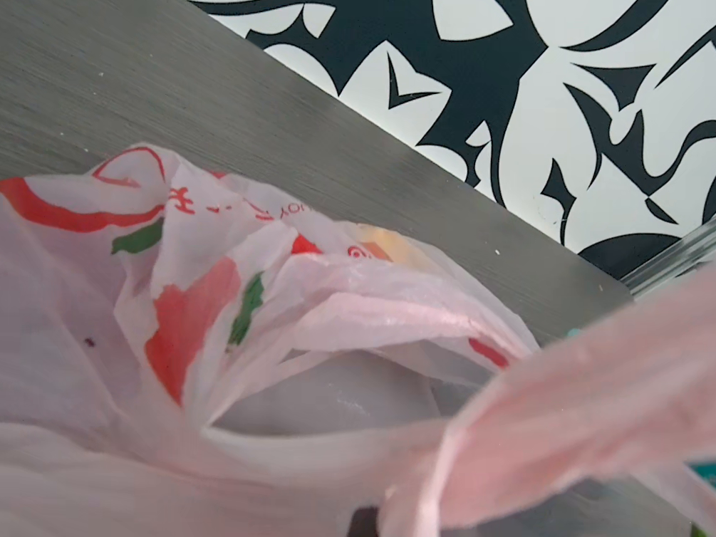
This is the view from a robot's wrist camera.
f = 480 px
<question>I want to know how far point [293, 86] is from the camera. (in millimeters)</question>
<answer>494 millimeters</answer>
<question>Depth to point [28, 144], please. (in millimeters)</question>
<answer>278 millimeters</answer>
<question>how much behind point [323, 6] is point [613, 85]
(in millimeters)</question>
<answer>94 millimeters</answer>
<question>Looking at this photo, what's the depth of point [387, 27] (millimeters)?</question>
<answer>528 millimeters</answer>
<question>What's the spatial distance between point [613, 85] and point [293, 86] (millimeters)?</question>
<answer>414 millimeters</answer>
